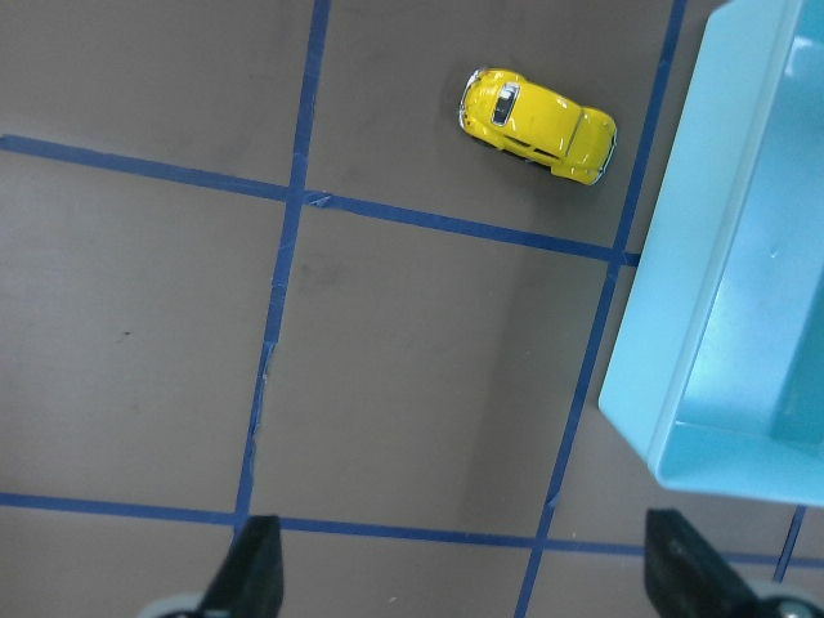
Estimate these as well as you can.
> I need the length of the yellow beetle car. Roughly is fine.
~0.11 meters
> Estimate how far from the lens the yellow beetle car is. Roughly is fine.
~0.38 meters
